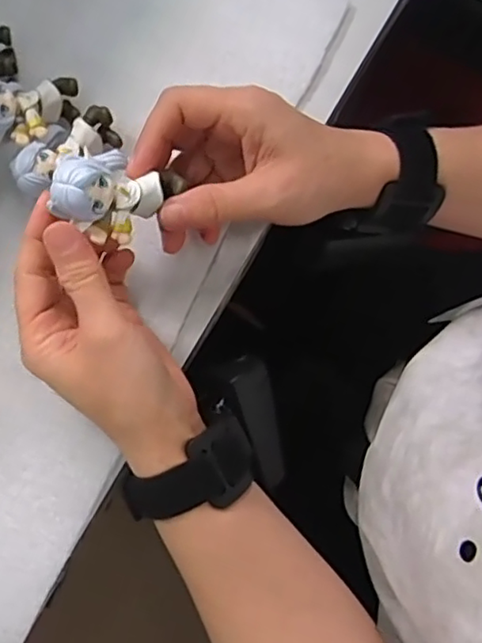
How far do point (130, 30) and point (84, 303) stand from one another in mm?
198

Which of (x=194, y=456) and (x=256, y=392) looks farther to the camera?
(x=256, y=392)

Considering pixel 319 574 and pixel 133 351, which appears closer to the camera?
pixel 133 351

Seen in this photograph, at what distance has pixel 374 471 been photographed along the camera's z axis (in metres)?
0.333

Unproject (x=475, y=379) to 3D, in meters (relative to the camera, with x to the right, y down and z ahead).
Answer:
(0.124, 0.031, 0.334)

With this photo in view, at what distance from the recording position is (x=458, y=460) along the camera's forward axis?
0.904ft

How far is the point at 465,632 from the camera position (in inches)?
9.26

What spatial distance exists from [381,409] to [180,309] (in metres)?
0.210

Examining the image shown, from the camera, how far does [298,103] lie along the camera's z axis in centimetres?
35.6

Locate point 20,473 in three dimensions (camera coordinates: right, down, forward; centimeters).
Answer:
(-11.6, 8.0, 30.4)

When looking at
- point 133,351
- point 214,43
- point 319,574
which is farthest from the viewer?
point 214,43

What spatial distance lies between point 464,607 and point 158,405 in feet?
0.471

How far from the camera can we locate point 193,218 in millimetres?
290

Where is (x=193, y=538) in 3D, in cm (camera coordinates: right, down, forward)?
(-2.3, 10.0, 27.6)

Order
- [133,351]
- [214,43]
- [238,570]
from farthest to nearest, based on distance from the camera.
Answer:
[214,43] → [238,570] → [133,351]

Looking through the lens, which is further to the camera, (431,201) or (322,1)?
(322,1)

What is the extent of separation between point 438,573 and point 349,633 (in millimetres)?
65

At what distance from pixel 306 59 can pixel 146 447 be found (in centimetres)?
24.2

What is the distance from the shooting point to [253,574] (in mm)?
284

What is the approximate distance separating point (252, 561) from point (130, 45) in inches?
11.71

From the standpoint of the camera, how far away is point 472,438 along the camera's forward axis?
0.284 metres

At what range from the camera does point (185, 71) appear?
0.354 metres

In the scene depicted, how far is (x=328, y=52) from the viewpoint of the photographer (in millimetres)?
363
